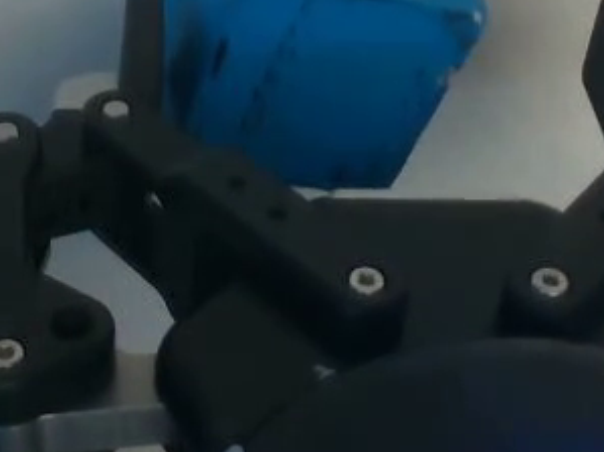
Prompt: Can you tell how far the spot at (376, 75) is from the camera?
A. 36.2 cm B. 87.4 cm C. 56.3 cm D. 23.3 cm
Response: D.

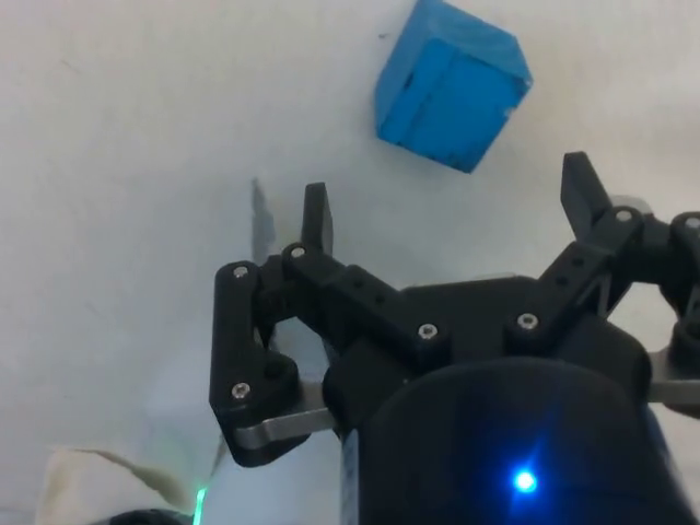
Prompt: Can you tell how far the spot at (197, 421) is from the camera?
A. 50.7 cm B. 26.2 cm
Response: A.

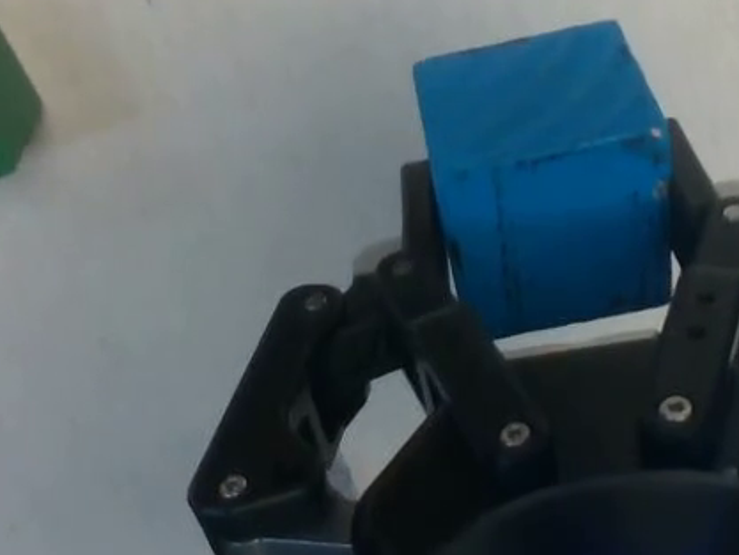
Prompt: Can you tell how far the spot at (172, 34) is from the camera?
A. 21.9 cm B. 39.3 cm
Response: B.

